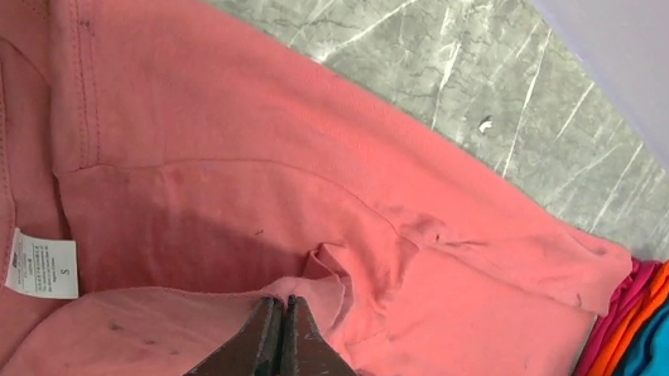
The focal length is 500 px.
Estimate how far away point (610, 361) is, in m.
0.585
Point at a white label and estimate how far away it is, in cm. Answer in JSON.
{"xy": [41, 271], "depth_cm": 19.8}
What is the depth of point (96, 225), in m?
0.219
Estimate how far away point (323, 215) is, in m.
0.294
